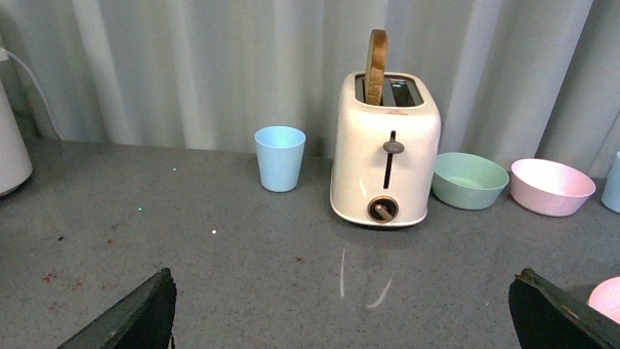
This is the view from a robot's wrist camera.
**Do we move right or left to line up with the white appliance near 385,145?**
Right.

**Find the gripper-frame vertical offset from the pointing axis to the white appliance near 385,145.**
113 millimeters down.

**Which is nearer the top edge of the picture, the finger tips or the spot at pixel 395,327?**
The finger tips.

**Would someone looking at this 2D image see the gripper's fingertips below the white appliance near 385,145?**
Yes.

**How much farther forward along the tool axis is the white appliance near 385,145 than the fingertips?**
360 millimeters.

